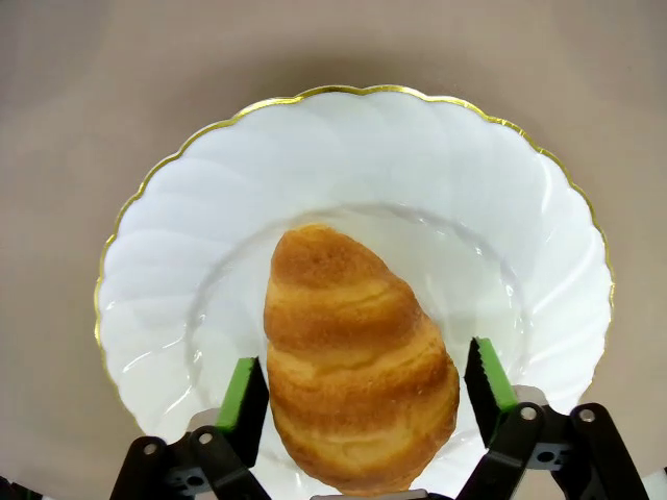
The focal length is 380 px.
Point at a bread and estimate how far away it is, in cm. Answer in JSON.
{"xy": [354, 369], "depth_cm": 10.7}
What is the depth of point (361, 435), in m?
0.11
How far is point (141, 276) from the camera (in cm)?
12.9
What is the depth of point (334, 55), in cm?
11.2
